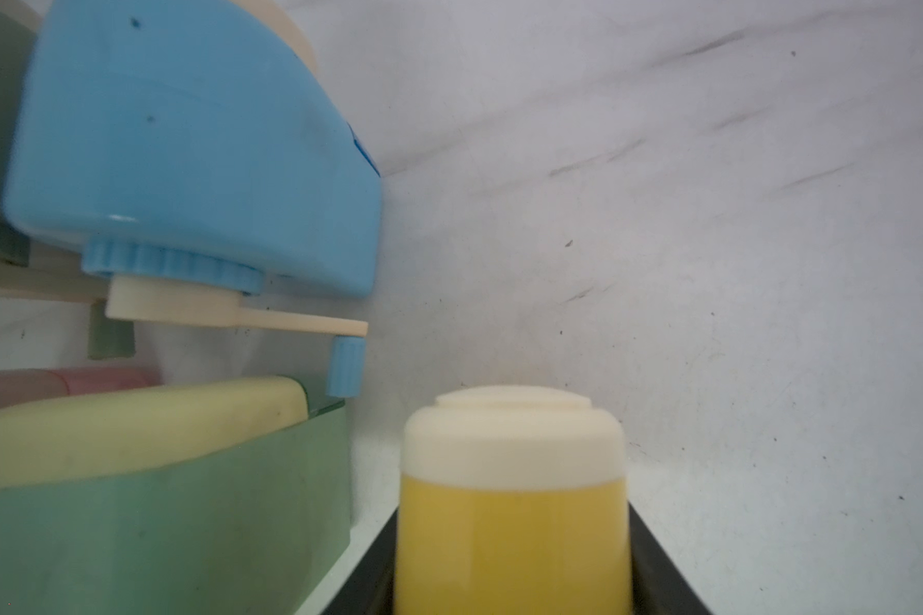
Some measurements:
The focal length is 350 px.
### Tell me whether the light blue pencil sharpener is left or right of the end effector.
The light blue pencil sharpener? left.

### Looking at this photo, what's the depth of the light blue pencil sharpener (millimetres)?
Looks like 71 millimetres.

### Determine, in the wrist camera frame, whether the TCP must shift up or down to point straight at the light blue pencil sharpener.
Up.

